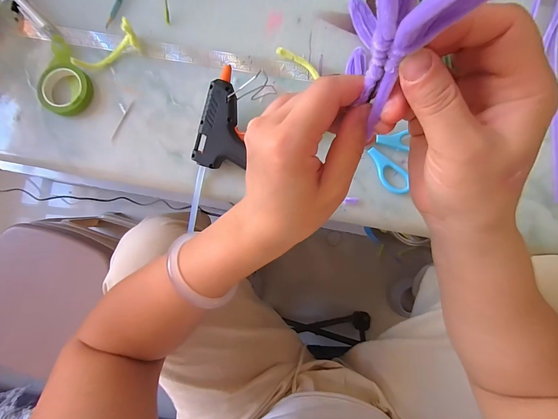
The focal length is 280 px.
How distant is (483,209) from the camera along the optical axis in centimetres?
14.5

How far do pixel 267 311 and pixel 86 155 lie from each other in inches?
13.48

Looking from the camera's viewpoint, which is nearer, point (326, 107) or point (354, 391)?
point (326, 107)

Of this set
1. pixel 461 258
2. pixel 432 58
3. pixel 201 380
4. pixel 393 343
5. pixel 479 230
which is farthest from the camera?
pixel 393 343

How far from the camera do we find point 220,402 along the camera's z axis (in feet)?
1.195

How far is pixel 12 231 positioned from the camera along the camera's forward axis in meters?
0.508

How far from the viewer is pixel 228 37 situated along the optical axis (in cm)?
36.2

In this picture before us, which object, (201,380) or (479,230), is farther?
(201,380)

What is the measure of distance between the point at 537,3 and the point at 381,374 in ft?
1.754

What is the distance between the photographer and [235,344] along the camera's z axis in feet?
1.259

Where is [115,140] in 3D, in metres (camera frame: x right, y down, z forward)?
(-0.207, -0.088, 0.349)

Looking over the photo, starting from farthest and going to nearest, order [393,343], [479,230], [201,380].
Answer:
[393,343]
[201,380]
[479,230]

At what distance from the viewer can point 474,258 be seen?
6.91 inches

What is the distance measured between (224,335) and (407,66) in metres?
0.366

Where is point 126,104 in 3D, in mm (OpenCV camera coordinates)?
(-194, -134, 352)

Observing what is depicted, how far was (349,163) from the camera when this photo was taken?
16.9 centimetres

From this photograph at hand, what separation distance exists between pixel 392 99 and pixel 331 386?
0.428 metres

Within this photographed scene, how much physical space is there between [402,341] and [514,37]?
1.378 ft

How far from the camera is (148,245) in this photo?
33.0 cm

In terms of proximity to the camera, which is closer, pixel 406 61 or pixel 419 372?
pixel 406 61

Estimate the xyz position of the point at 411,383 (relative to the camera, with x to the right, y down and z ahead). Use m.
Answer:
(0.188, 0.246, 0.391)

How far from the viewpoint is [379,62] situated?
141 millimetres

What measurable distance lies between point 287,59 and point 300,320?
64.9cm
